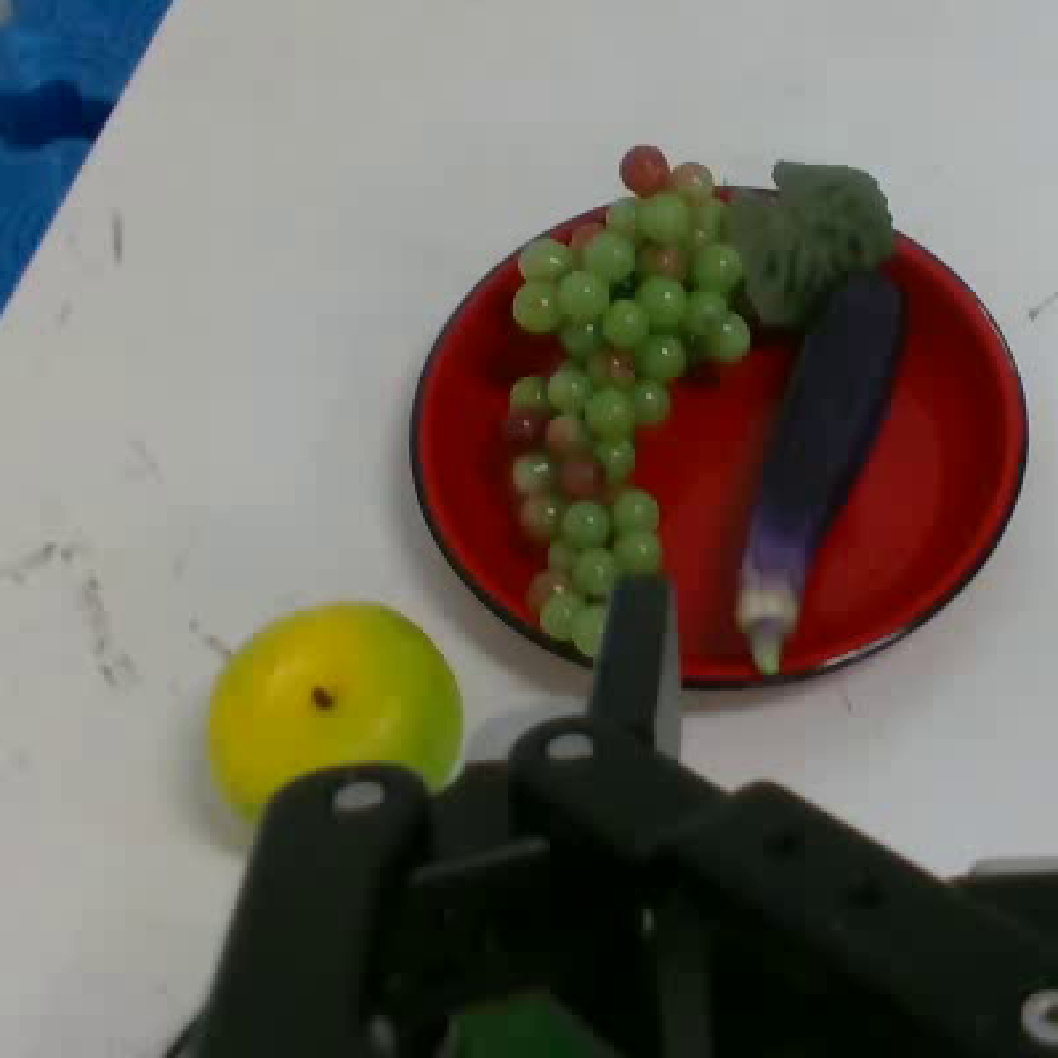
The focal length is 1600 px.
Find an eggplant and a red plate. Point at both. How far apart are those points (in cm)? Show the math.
Eggplant: pixel (849, 354), depth ~ 64.9 cm
Red plate: pixel (926, 514), depth ~ 64.2 cm
Offset in the image plane ~ 7.1 cm
Depth offset = 64.9 - 64.2 = 0.7 cm
Distance = sqrt(offset in the image plane**2 + depth offset**2) = sqrt(7.1**2 + 0.7**2) = 7.1 cm
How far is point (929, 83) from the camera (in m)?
0.825
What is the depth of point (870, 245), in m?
0.674
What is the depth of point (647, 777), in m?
0.131
